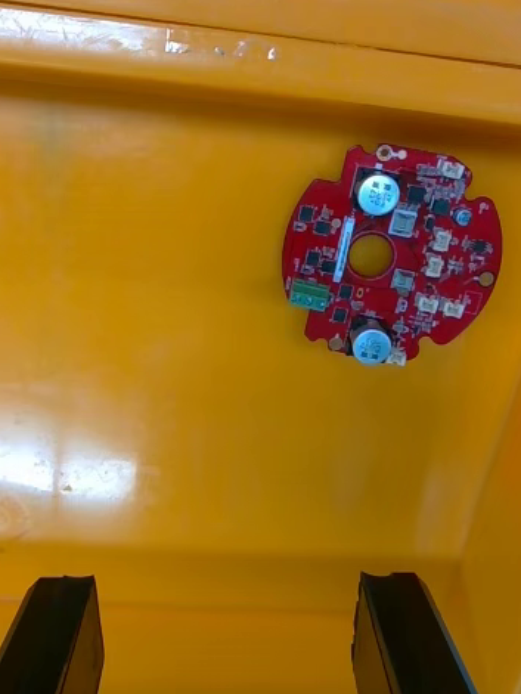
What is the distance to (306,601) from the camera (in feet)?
1.10

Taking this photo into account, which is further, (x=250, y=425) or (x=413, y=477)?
(x=413, y=477)

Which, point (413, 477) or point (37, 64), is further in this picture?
point (413, 477)

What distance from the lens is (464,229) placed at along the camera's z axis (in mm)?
241

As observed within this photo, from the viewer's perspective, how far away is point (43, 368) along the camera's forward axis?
263mm

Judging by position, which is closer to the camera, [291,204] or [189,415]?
[291,204]

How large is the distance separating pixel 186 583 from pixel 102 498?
0.07 metres

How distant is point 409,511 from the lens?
316 millimetres

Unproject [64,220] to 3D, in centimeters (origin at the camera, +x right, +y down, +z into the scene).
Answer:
(-8.2, -5.3, 23.7)

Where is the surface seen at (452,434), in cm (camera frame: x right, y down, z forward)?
(9.6, 4.4, 29.8)

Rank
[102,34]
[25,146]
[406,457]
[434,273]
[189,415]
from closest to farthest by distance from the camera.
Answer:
[102,34] < [25,146] < [434,273] < [189,415] < [406,457]

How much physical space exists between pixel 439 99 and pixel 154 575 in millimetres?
270

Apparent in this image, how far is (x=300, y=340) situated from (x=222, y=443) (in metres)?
0.07

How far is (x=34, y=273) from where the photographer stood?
0.803 feet

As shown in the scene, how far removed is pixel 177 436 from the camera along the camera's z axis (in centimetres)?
28.4

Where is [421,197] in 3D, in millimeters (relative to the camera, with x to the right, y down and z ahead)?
(65, -61, 237)

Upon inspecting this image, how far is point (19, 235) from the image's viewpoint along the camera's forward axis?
23.7cm

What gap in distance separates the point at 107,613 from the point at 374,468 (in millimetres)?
166

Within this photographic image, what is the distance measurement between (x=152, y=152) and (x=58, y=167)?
3.9 centimetres

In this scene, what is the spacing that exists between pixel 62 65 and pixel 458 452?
25.2 cm

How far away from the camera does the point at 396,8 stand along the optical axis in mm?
160

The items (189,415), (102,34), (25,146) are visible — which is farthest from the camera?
(189,415)

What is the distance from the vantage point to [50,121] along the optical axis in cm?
22.1
